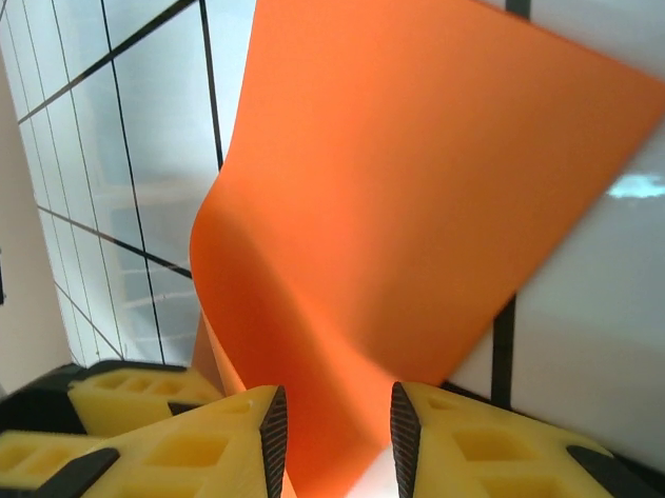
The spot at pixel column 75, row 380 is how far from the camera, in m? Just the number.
0.149
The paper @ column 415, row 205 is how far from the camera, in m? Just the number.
0.083
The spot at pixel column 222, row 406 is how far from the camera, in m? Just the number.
0.078
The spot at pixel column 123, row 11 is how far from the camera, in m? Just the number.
0.177
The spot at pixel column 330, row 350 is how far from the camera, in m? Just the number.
0.113
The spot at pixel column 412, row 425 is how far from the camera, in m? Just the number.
0.076
